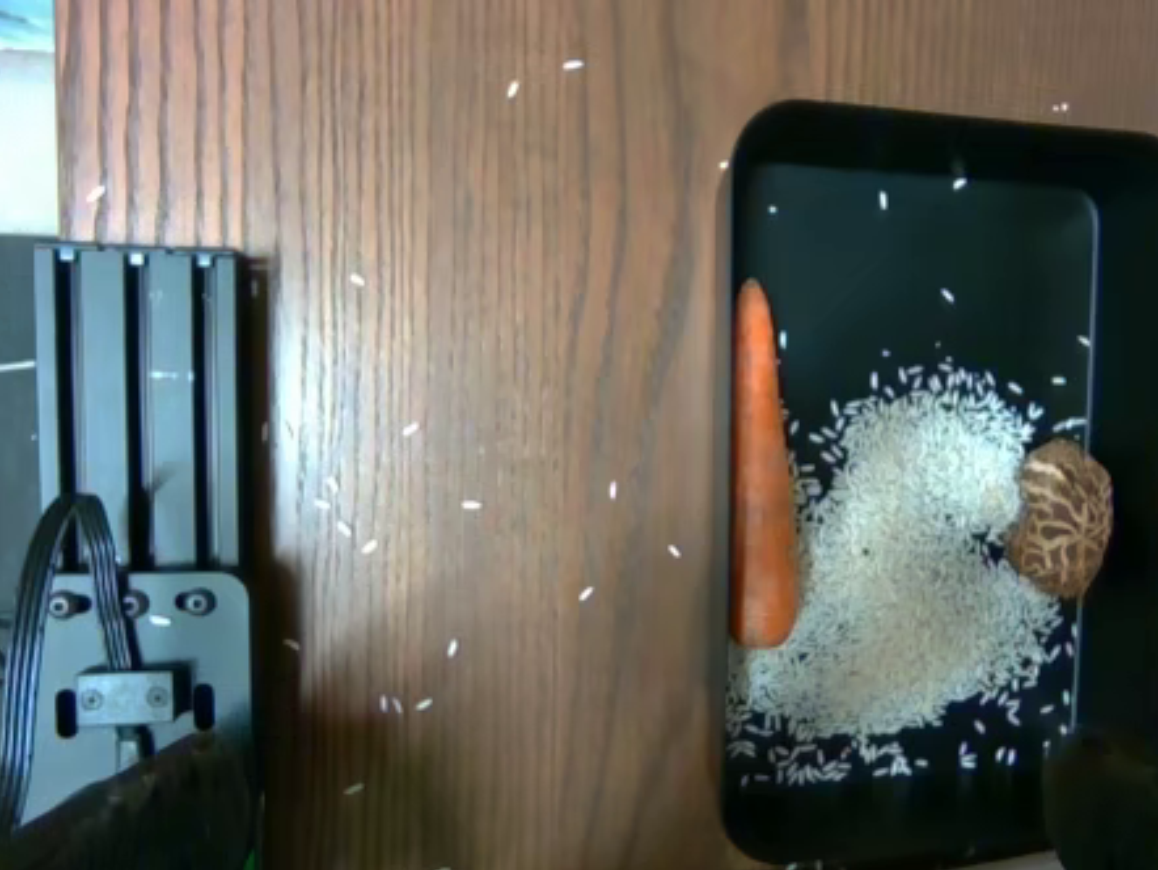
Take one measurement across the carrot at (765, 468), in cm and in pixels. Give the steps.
Actual size ≈ 12.9 cm
Edges: (765, 294), (765, 645)
Apparent size = 645 − 294 = 351 px
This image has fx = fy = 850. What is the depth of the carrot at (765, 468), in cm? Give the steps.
Depth = focal length × actual size ÷ apparent size = 850 × 12.9 ÷ 351 = 31.2 cm
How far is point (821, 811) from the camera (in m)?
0.349
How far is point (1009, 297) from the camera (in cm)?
34.9
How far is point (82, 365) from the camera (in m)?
0.264
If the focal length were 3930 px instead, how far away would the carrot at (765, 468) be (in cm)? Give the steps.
Depth = focal length × actual size ÷ apparent size = 3930 × 12.9 ÷ 351 = 144.4 cm
